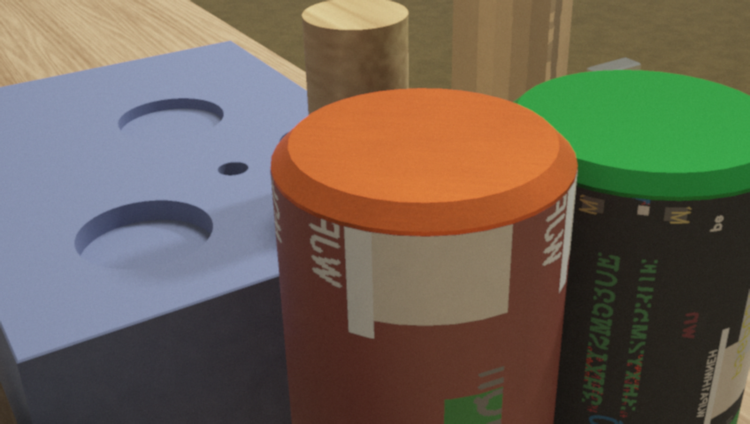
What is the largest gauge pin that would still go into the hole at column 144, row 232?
4 cm.
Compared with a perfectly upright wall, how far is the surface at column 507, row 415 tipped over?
0 degrees.
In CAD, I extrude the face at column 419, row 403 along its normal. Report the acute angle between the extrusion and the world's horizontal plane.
0 degrees.
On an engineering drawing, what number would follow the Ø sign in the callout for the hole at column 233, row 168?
1 cm.
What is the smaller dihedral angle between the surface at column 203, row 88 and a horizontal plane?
0 degrees.
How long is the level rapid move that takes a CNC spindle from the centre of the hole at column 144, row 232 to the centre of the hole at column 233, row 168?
5 cm.
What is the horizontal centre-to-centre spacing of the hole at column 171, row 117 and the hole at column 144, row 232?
9 cm.
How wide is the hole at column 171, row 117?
4 cm.
